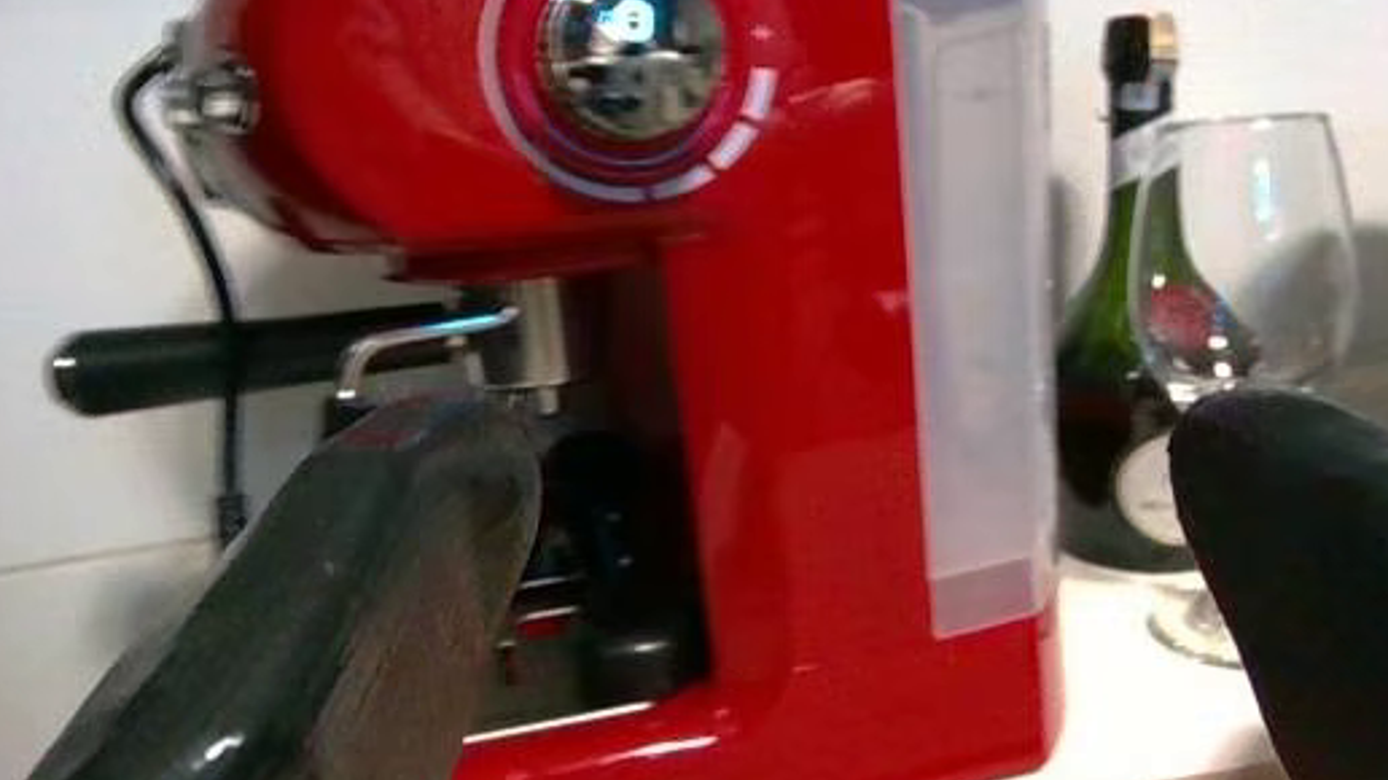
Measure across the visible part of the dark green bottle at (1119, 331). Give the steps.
True span ≈ 23.3 cm
Edge pixels: (1110, 21), (1127, 570)
Span in pixels = √((1127 - 1110)² + (570 - 21)²) = 549 px
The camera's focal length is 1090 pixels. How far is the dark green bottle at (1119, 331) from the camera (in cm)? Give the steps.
Distance from the camera = focal length · true span / span in pixels = 1090 · 23.3 / 549 = 46.3 cm
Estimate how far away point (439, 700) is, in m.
0.08
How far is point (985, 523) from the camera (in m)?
0.32
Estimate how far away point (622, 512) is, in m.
0.40
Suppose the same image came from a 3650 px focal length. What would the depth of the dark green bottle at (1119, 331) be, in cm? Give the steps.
Distance from the camera = focal length · true span / span in pixels = 3650 · 23.3 / 549 = 154.9 cm
